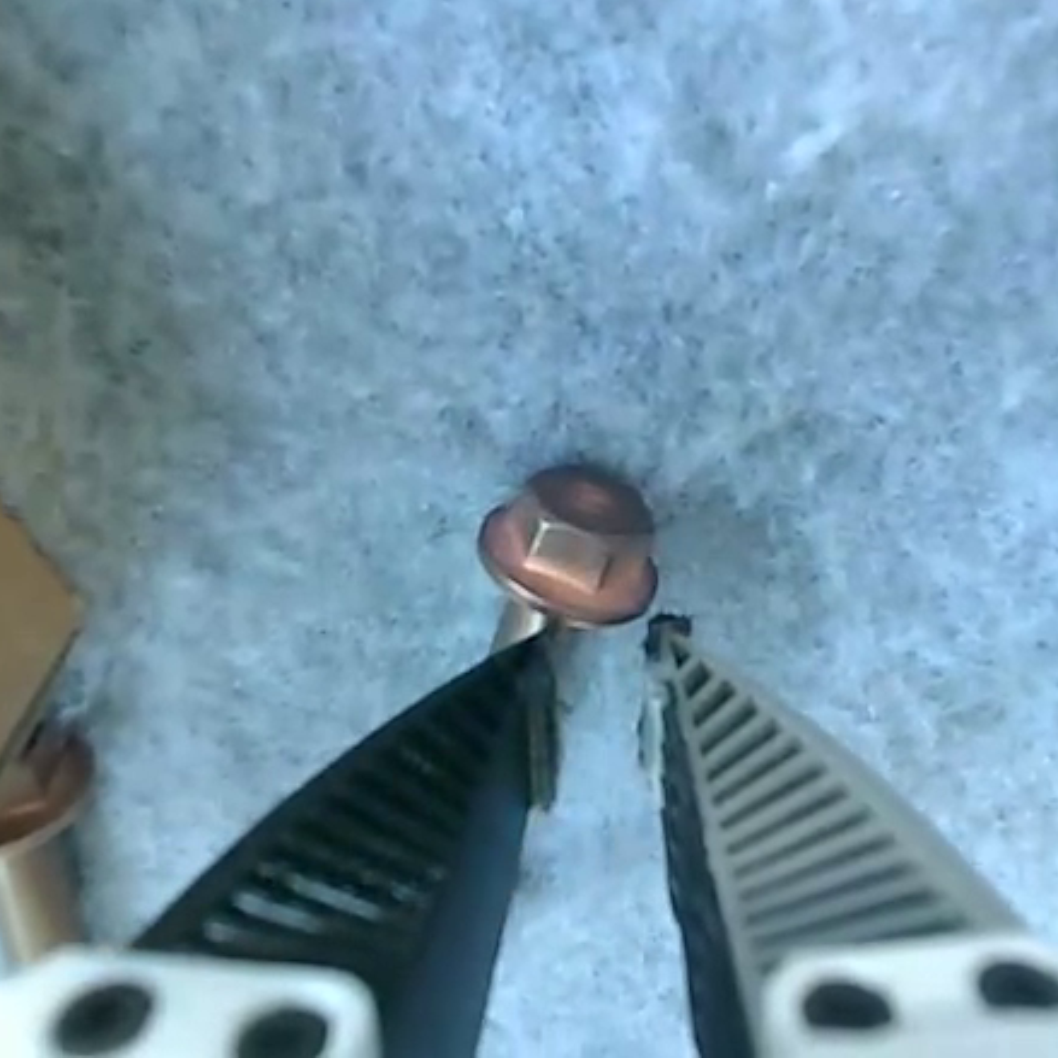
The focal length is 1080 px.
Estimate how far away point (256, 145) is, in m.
0.105
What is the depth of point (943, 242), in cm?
11.5
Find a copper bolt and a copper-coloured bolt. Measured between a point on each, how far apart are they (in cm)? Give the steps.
Copper bolt: at (15, 851), depth ≈ 13.2 cm
Copper-coloured bolt: at (567, 550), depth ≈ 11.7 cm
Offset in the image plane ≈ 7.7 cm
Depth offset = 13.2 − 11.7 = 1.5 cm
Total distance = √(offset in the image plane² + depth offset²) = √(7.7² + 1.5²) = 7.8 cm
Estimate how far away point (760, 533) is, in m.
0.131
